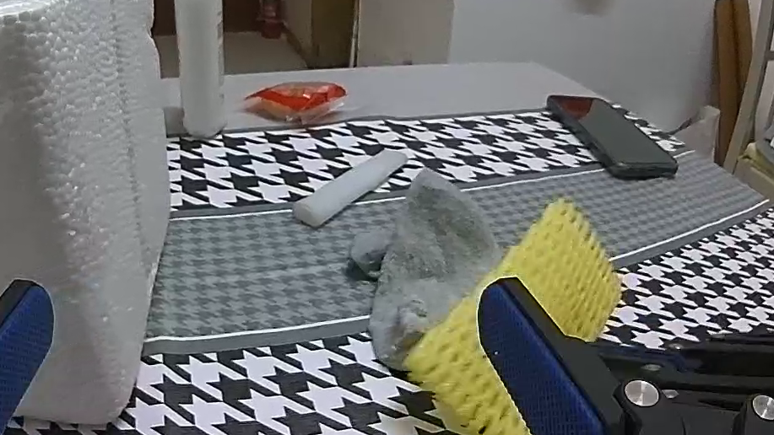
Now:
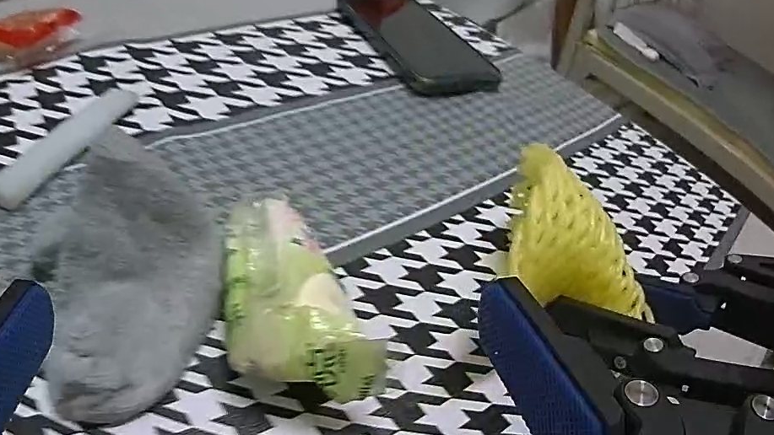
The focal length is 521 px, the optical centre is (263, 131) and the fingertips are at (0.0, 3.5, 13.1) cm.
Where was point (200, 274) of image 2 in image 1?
[485, 277]
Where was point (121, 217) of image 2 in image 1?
[433, 232]
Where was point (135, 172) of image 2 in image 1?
[447, 198]
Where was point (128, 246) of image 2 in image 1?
[437, 254]
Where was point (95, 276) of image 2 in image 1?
[410, 274]
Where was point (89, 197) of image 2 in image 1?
[409, 216]
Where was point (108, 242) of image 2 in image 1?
[422, 249]
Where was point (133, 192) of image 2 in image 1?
[444, 213]
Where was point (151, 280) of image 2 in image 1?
[452, 280]
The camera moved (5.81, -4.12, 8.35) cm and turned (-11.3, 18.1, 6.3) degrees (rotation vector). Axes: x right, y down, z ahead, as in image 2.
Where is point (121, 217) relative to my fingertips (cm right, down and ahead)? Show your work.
In image 1: (433, 232)
Lens distortion: too large to triangulate
Depth by eye ≈ 19.8 cm
Right of the camera ≈ -5.6 cm
Down from the camera ≈ 3.4 cm
From the fingertips = (right, down, depth) - fingertips = (-5.6, 3.4, 19.8) - (0.0, 3.5, 13.1) = (-5.6, -0.1, 6.7) cm
Would the fingertips close on that exact spot? no
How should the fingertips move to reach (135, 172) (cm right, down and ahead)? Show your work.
In image 1: (447, 198)
Lens distortion: too large to triangulate
Depth by eye ≈ 19.8 cm
Right of the camera = (x - centre x) · depth / focal length = (135 - 263) · 19.8 / 521 = -4.9 cm
Down from the camera = (y - centre y) · depth / focal length = (172 - 131) · 19.8 / 521 = 1.6 cm
From the fingertips = (right, down, depth) - fingertips = (-4.9, 1.6, 19.8) - (0.0, 3.5, 13.1) = (-4.9, -1.9, 6.7) cm
Would the fingertips close on that exact spot? no
